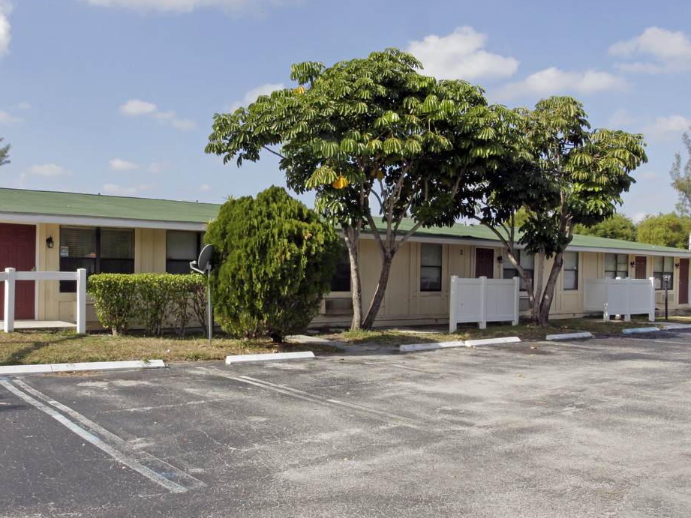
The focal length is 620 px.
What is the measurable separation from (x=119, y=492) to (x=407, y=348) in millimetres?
8899

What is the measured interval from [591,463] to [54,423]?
5019mm

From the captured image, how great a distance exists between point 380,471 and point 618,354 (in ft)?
31.6

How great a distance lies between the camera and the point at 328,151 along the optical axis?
12.2 m

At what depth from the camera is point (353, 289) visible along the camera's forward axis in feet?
48.2

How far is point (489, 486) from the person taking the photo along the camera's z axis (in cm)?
471

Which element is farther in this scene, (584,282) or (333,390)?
(584,282)

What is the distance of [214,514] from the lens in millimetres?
4037

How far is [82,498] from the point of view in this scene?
4233 mm

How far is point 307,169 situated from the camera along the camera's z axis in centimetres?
1431

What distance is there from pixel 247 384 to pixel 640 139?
13156 millimetres

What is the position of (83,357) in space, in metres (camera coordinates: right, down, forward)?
(-4.02, 1.52, 9.43)

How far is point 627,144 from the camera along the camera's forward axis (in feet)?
54.2

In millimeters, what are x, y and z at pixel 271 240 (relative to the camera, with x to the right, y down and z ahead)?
(-1290, -330, 10874)

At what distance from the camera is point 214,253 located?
11.5m

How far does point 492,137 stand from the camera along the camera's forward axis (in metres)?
12.9

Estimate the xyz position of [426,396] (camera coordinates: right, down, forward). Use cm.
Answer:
(104, 178, 810)

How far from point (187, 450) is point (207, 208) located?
41.0 ft

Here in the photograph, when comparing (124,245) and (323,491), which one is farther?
(124,245)

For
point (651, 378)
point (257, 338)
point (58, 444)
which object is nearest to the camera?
point (58, 444)

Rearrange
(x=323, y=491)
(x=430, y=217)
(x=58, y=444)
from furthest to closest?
(x=430, y=217), (x=58, y=444), (x=323, y=491)

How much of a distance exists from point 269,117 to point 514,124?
5695 mm

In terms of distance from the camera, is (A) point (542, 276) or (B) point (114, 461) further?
(A) point (542, 276)
